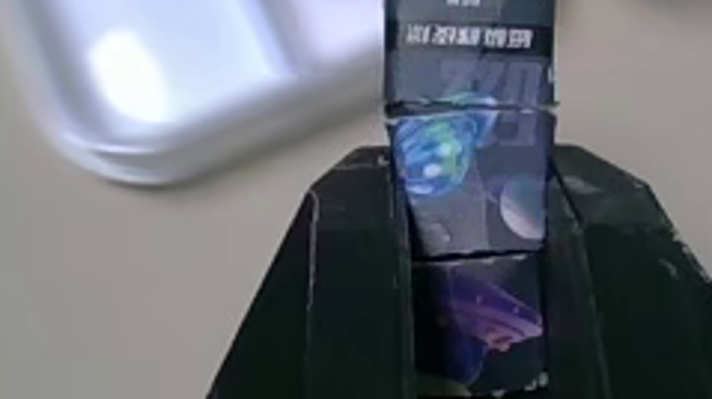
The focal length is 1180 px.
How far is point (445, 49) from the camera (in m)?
0.12
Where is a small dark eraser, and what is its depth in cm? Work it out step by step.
Position in the image: (484, 343)
Edge pixels: (475, 261), (485, 394)
Apparent span = sqrt((485 - 475)**2 + (394 - 261)**2) = 133 px
Actual span ~ 1.3 cm
Distance = focal length * actual span / apparent span = 1180 * 1.3 / 133 = 11.5 cm
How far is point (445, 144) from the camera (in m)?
0.12
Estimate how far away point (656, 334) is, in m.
0.09
